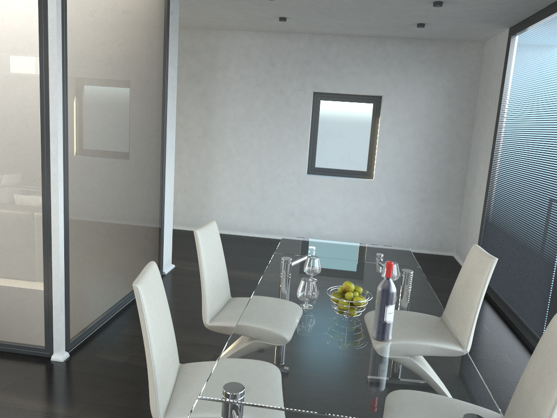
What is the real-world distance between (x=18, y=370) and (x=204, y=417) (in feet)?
6.82

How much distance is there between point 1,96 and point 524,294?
4.09 metres

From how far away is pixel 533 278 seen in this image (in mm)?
3879

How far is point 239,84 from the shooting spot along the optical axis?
6354 millimetres

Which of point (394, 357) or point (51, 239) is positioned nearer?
point (394, 357)

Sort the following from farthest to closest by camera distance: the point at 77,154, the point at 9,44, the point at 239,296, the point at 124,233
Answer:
the point at 239,296, the point at 124,233, the point at 77,154, the point at 9,44

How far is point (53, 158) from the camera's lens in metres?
2.85

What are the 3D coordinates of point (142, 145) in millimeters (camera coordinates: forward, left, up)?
(4057, 1146, 538)

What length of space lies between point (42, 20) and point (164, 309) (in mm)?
1861

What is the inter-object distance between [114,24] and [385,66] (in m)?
3.71

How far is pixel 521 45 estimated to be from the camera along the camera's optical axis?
15.3 feet

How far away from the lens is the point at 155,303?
6.15 ft

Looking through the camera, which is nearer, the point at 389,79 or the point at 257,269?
the point at 257,269

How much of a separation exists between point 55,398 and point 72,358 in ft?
1.47

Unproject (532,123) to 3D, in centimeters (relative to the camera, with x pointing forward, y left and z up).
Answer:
(415, -219, 74)

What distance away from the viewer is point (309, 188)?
6465 millimetres

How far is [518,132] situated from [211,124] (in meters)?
3.74

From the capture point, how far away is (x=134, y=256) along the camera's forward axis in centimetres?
411

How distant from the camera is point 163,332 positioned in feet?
6.27

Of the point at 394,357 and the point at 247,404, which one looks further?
the point at 394,357

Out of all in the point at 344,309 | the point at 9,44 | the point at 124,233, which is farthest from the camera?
the point at 124,233

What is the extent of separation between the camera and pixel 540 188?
3923 millimetres

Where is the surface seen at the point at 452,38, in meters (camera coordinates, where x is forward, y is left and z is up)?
(5.80, -2.09, 2.05)
